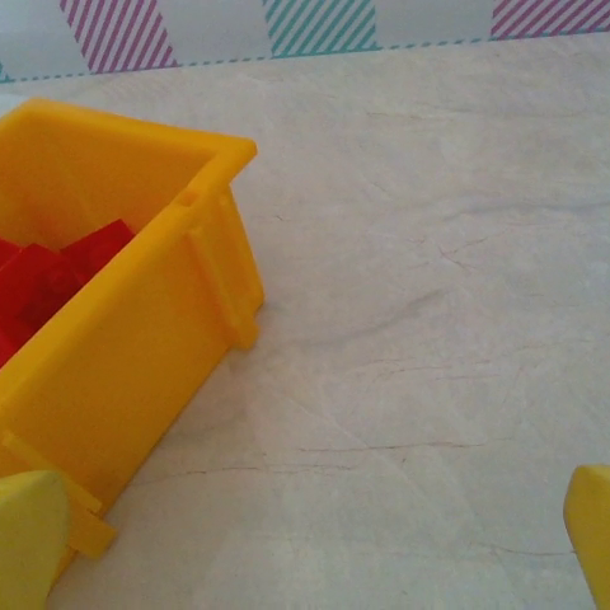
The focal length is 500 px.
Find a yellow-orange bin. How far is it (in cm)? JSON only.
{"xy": [83, 400], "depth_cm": 13.8}
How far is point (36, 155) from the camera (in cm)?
21.3
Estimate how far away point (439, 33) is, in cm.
38.8
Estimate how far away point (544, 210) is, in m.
0.239
